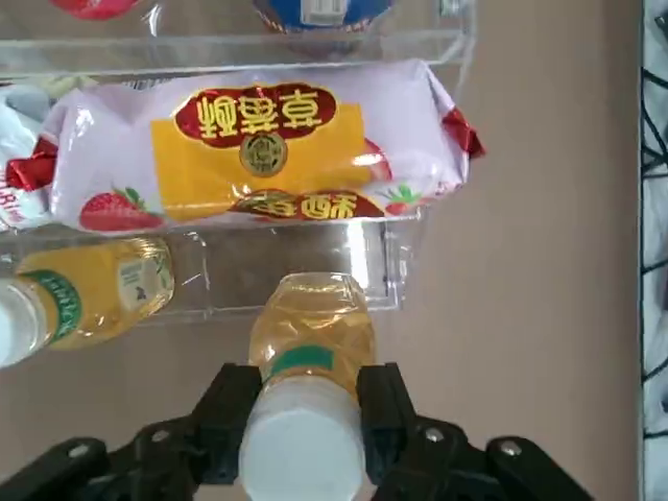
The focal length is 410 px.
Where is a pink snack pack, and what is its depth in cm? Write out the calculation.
Position in the image: (249, 147)
Opposite edges: (56, 159), (474, 134)
Size in pixels = √((474 - 56)² + (159 - 134)²) = 419 px
True size ≈ 16.3 cm
Distance = focal length × true size / size in pixels = 410 × 16.3 / 419 = 15.9 cm
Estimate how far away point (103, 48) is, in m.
0.156
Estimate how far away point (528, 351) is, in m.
0.363
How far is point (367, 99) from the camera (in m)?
0.160
